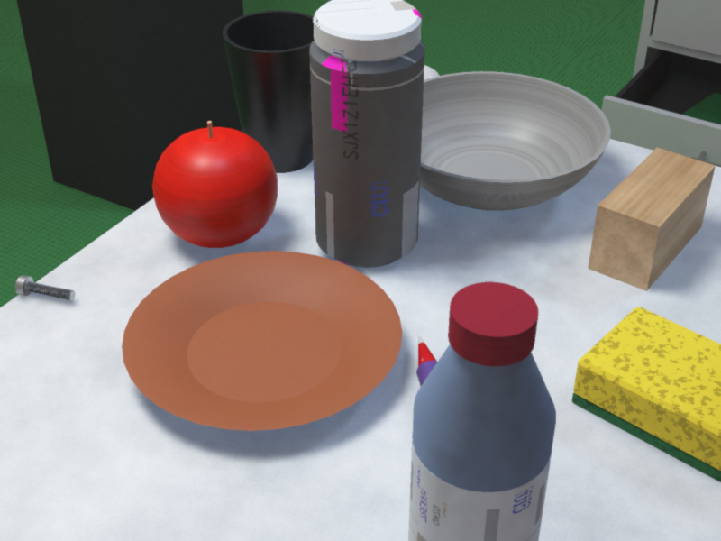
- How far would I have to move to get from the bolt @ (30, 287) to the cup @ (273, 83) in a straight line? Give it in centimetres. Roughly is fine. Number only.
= 20
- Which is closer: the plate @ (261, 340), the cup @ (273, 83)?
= plate
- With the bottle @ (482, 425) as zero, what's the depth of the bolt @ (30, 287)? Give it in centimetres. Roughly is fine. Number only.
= 25
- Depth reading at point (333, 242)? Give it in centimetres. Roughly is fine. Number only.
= 63
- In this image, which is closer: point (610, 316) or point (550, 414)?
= point (550, 414)
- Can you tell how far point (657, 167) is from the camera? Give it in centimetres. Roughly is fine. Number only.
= 65
